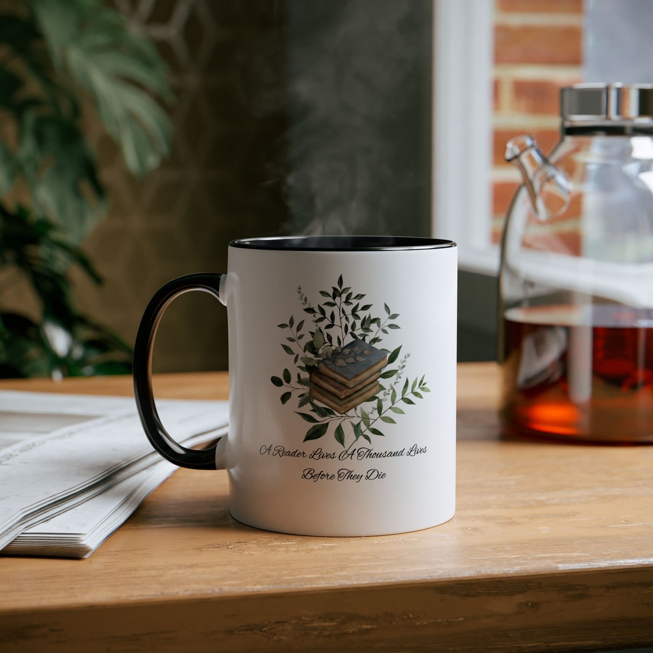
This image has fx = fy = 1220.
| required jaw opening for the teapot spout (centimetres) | 1.6 |
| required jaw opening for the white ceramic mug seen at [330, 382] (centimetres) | 9.8 |
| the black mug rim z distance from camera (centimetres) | 45.7 |
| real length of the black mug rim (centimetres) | 8.1 |
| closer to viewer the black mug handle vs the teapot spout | black mug handle |
